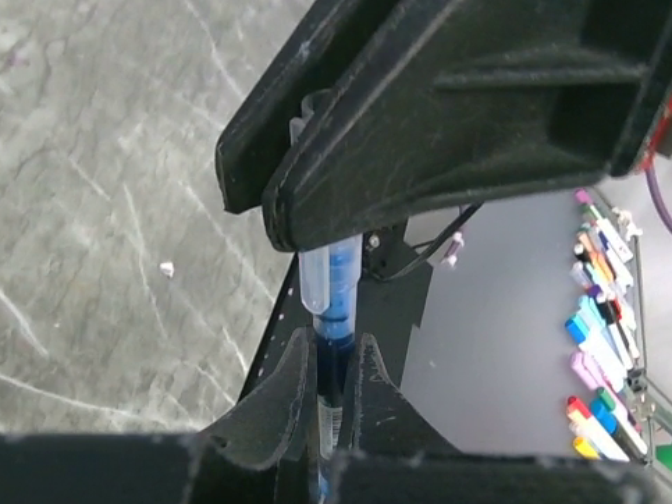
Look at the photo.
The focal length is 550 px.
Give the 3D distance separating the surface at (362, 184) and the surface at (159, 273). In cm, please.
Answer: 25.3cm.
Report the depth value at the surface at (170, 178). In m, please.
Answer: 0.347m.
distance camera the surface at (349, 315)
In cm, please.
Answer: 12.8cm.
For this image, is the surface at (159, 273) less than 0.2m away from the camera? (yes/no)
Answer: No.
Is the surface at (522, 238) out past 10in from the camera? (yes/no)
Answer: Yes.
